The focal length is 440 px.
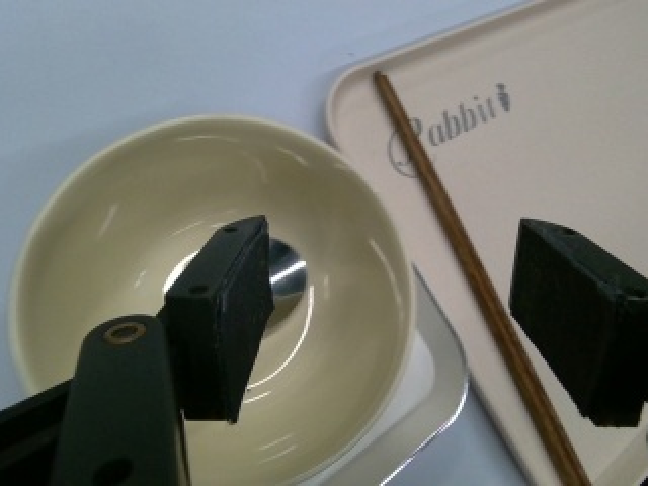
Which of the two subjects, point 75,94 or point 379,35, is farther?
point 379,35

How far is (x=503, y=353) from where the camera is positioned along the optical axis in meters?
0.23

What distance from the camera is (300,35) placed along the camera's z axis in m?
0.25

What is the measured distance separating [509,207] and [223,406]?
0.22 metres

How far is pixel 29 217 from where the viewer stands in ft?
0.63

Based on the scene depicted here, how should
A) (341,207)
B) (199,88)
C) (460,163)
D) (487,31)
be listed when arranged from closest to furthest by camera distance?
(341,207)
(199,88)
(460,163)
(487,31)

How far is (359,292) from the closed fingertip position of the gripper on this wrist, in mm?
69

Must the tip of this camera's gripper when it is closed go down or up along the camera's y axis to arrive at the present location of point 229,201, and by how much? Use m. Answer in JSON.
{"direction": "up", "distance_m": 0.019}

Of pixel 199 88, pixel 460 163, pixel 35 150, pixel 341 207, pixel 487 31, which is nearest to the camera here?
pixel 341 207

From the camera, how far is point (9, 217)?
19.0 cm

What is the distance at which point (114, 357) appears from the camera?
2.59 inches

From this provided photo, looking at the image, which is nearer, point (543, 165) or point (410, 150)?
point (410, 150)

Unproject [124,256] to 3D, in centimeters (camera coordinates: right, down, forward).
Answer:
(-7.6, 0.5, 17.3)

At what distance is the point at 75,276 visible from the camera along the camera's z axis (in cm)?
14.7

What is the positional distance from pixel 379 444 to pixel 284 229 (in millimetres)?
106

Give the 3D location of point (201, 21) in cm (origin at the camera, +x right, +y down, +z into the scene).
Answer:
(-6.5, -11.8, 23.6)

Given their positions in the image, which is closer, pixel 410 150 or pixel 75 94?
pixel 75 94

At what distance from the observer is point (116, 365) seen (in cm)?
6.4

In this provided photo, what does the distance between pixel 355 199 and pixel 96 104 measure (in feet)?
0.45

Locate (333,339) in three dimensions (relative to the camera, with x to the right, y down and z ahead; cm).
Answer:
(0.4, 4.1, 18.6)

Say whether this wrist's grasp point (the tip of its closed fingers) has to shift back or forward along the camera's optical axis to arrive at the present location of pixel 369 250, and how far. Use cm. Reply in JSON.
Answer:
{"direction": "forward", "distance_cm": 6.0}

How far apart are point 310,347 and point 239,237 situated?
110 mm

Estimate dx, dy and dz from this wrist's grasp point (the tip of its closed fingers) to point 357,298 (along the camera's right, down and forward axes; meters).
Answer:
(-0.002, 0.021, 0.068)

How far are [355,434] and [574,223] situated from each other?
0.21m

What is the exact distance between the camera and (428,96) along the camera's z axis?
0.842 feet

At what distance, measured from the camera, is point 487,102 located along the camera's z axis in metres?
0.27

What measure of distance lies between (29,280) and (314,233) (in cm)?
10.3
